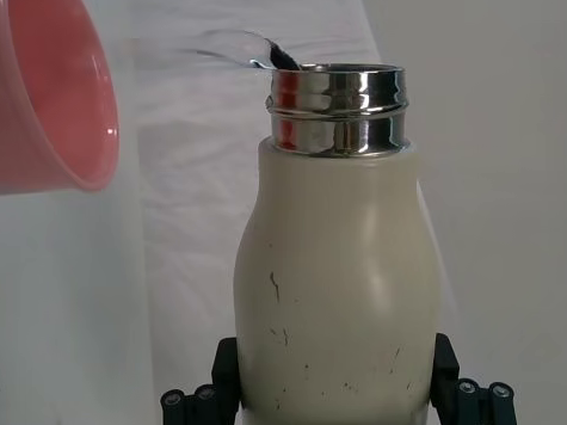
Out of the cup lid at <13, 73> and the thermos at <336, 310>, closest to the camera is the cup lid.
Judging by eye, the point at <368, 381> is 144 mm from the camera.
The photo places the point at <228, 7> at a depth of 644 mm.
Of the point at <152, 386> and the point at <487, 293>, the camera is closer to the point at <152, 386>.
